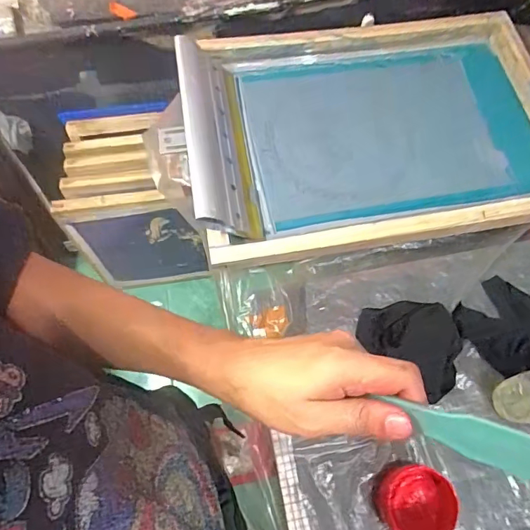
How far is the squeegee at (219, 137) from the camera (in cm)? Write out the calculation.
Opposite edges: (193, 39), (231, 233)
Actual size ≈ 32.8 cm
Size in the image = √((231 - 193)² + (233 - 39)²) = 198 px
Focal length ≈ 450 px
Depth = focal length × actual size / size in the image = 450 × 32.8 / 198 = 74.5 cm
